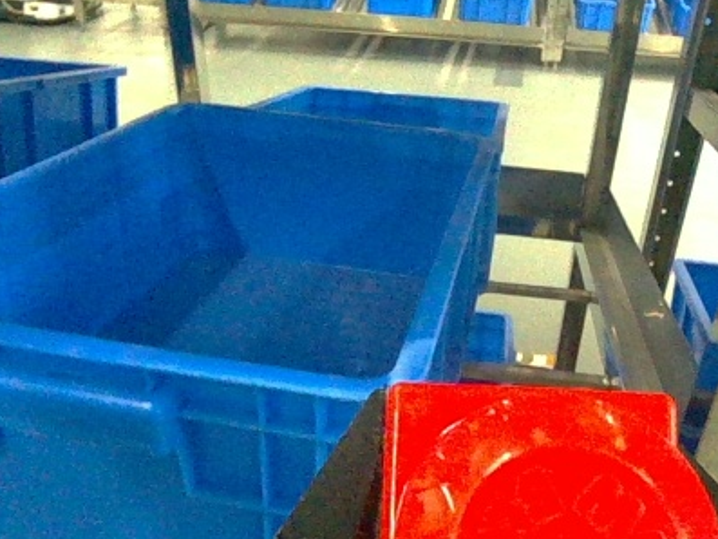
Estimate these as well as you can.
Question: Point column 315, row 492 is how far from the camera? Report lengths in inches.
Answer: 3.0

Question: Point column 64, row 207 is how far from the camera? Report lengths in inches.
Answer: 22.5

Question: Point column 295, row 100 is how far from the camera? Report lengths in inches.
Answer: 42.2

Question: Point column 123, row 127 is how far from the camera? Report lengths in inches.
Answer: 25.4

